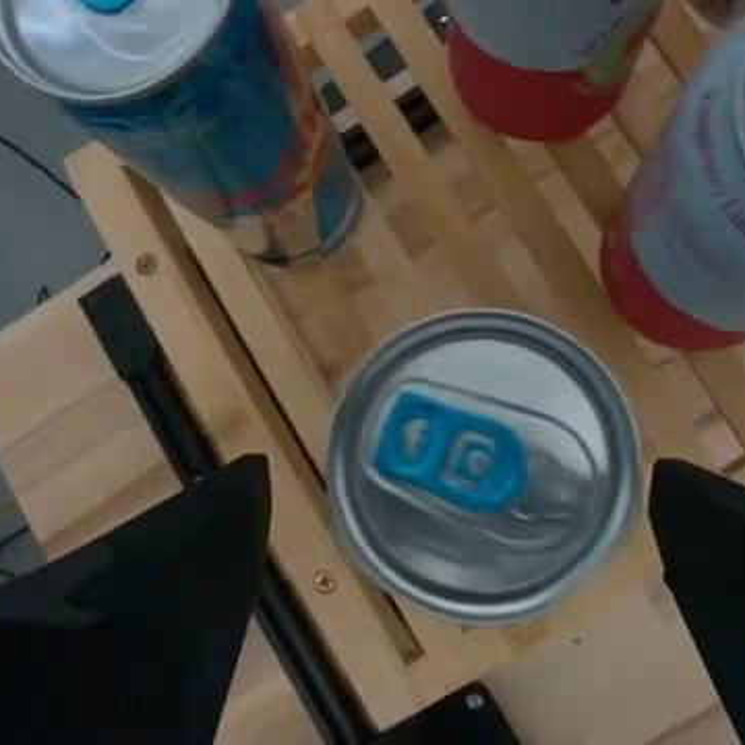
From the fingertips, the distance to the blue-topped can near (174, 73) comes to 9.4 centimeters.
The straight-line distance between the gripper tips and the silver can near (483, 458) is 0.6 centimeters.
